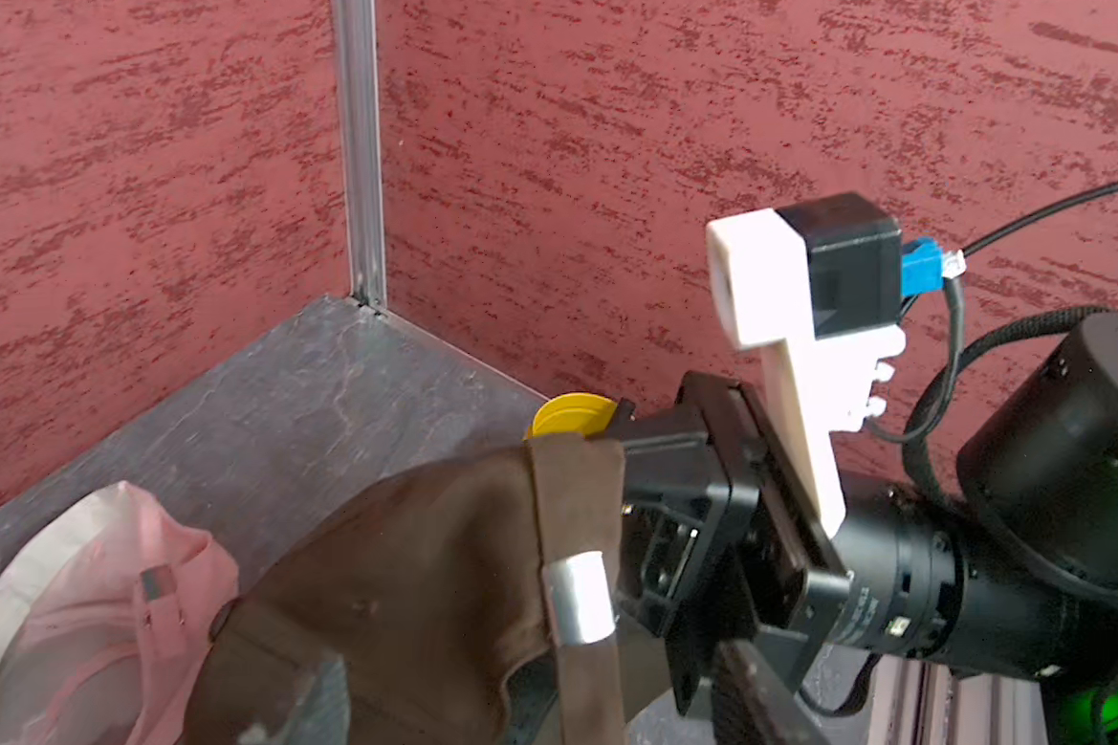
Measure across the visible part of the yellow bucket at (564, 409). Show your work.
Physical size ≈ 7.1 cm
Opposite edges: (536, 415), (614, 412)
Size in pixels = sqrt((614 - 536)^2 + (415 - 412)^2) = 78 px
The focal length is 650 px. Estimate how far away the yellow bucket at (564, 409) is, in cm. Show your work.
Distance from the camera = focal length * physical size / size in pixels = 650 * 7.1 / 78 = 59.2 cm
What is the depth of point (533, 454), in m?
0.20
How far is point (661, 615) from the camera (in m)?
0.21
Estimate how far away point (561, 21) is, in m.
0.58
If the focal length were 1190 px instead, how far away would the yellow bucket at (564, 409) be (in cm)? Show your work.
Distance from the camera = focal length * physical size / size in pixels = 1190 * 7.1 / 78 = 108.3 cm
